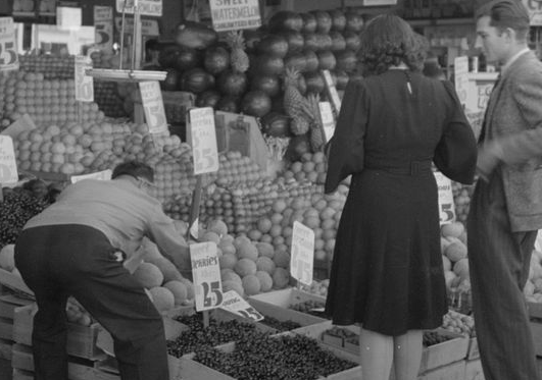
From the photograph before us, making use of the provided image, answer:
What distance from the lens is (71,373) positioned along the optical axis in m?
5.56

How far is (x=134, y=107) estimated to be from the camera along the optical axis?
9.62 meters

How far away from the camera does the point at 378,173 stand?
4893mm

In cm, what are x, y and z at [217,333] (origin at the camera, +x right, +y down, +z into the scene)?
(-26, 69, 550)

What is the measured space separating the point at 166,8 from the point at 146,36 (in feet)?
18.7

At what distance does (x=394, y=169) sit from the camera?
4890 millimetres

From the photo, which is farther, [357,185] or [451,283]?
[451,283]

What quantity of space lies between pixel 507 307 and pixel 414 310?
23.7 inches

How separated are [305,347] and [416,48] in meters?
1.49

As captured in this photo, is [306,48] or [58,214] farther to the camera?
[306,48]

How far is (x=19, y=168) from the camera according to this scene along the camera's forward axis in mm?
8089

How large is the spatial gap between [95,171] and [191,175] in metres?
0.68

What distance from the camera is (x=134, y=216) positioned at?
5.04 metres

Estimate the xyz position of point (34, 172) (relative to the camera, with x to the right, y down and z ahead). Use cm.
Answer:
(-167, -12, 799)

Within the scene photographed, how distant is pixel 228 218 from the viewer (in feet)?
24.5

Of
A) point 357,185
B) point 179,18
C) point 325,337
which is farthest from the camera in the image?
point 179,18

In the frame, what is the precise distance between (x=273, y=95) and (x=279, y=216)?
5.82 feet

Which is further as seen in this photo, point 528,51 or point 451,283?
point 451,283

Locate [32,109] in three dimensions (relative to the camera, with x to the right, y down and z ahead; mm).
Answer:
(-1887, -639, 8973)

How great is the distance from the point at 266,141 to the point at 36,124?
1810mm

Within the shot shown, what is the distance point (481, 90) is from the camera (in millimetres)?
9560

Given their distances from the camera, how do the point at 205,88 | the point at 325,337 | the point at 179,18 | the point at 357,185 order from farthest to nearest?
1. the point at 179,18
2. the point at 205,88
3. the point at 325,337
4. the point at 357,185

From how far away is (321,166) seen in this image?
8.72 metres
